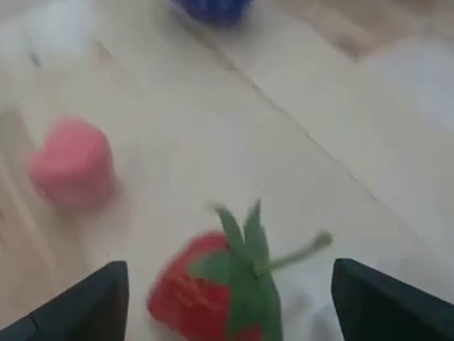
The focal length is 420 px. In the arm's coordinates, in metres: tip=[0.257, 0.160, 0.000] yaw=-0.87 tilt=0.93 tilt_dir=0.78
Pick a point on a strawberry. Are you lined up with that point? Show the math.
Strawberry: at (213, 297)
Spot straight below the gripper: (232, 275)
Error right in the picture ≈ -0.004 m
Error up in the picture ≈ -0.007 m
Picture right, in the arm's axes = (cos(yaw), sin(yaw)) = (cos(-0.87), sin(-0.87)) = (0.645, -0.764)
Picture up, in the arm's axes = (-sin(yaw), cos(yaw)) = (0.764, 0.645)
Move = error right * picture right + error up * picture up = -0.004 * (0.645, -0.764) + (-0.007) * (0.764, 0.645) = (-0.008, -0.001) m
Goal = tip + move = (0.257, 0.160) + (-0.008, -0.001) = (0.249, 0.159) m
Distance to move = sqrt((-0.008)^2 + (-0.001)^2) = 0.008 m
Lined up (within 0.02 m)? 0.008 < 0.02, so yes
